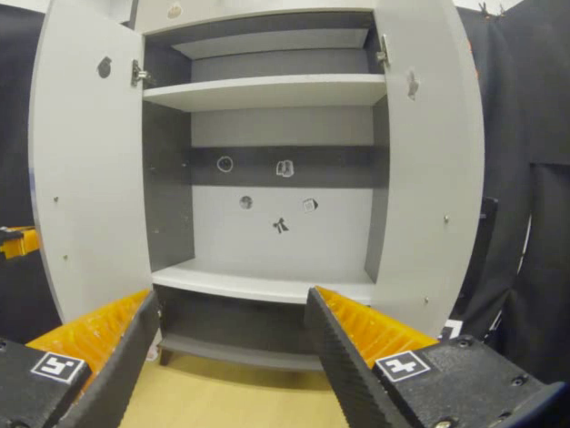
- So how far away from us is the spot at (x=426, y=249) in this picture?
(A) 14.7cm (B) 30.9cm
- (B) 30.9cm
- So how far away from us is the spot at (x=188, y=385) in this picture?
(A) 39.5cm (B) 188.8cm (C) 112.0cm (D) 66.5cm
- (D) 66.5cm
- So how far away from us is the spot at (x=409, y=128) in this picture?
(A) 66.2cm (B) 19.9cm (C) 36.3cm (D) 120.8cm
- (C) 36.3cm
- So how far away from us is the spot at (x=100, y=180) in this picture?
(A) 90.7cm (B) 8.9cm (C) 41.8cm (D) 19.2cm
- (C) 41.8cm
